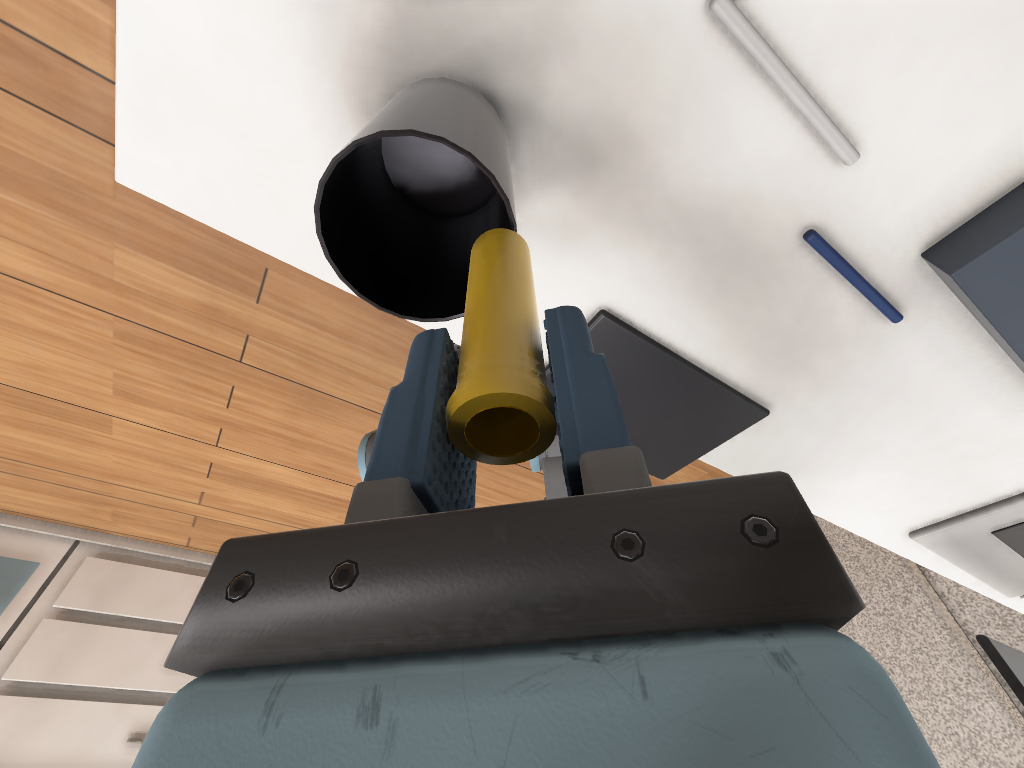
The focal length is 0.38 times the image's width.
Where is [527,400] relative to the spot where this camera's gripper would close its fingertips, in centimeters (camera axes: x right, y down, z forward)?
(0.5, 0.9, -3.8)

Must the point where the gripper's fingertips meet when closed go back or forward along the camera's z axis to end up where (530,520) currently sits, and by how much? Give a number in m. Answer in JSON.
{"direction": "back", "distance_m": 0.066}

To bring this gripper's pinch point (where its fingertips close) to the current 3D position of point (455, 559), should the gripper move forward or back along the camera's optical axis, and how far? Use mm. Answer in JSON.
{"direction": "back", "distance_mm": 68}

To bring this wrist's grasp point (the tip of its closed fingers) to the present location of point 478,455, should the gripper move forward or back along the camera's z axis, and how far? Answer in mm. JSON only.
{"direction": "back", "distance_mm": 25}

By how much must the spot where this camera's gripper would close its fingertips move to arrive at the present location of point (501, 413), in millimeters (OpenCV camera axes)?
(-2, 14, -12)

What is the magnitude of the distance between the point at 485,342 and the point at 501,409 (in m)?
0.022

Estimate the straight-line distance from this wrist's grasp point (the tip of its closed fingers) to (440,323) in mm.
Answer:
213

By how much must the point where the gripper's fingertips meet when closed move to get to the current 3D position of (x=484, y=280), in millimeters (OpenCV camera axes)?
(-7, -27, 2)

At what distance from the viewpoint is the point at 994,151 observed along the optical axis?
251 mm

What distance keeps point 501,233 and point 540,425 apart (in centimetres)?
8.9

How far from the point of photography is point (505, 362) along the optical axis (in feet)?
0.331

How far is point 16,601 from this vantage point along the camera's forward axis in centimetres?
183.6

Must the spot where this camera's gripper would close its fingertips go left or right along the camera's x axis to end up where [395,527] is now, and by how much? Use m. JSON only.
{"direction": "left", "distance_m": 0.018}

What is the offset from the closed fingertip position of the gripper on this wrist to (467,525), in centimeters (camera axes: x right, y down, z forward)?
(-0.6, 2.8, -6.5)

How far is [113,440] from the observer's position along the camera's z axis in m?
1.593

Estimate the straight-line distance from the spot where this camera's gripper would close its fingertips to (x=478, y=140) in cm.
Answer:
9.6

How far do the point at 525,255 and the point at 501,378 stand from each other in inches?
2.97

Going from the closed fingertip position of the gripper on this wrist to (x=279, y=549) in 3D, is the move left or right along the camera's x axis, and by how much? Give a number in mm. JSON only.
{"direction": "left", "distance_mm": 38}

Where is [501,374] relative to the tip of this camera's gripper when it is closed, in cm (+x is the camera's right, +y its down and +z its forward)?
(-0.1, 0.4, -3.7)

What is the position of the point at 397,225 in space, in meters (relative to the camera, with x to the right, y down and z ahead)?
(-0.065, -0.090, 0.238)
